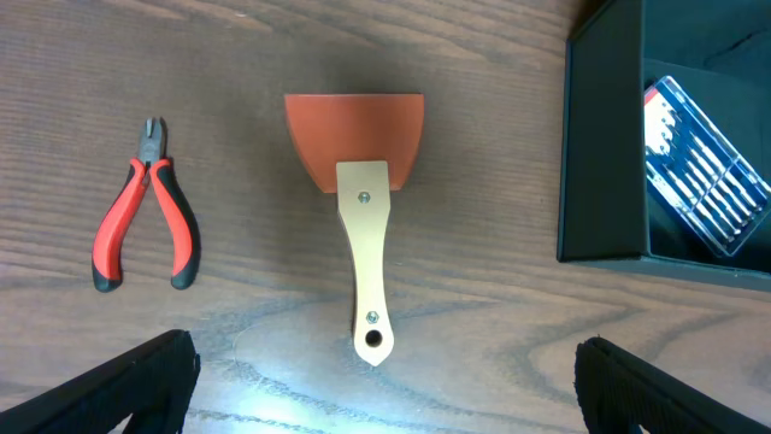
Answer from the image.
What forward advance puts the fingertips level with the orange-bladed scraper @ (354, 132)? Tell me briefly.
Roughly 7.6 inches ahead of the tips.
How far in front of the end effector tip, along its axis, is the box @ (696, 41)? Tell me briefly.
Approximately 9.9 inches.
How far does the TCP still need to travel forward to reach the level of the pliers @ (151, 163)? Tell me briefly.
6.4 inches.
Operator check: the pliers @ (151, 163) left or right of TCP? Tell me briefly.
Should be left.
Calculate the tool-frame translation, excluding approach, that aligns the gripper with the orange-bladed scraper @ (354, 132). Tell me briefly.
Shift it 0.9 inches to the left and 0.3 inches up.
What left-right shift would put the TCP in line with the box @ (696, 41)? Tell me briefly.
Just about 9.2 inches to the right.
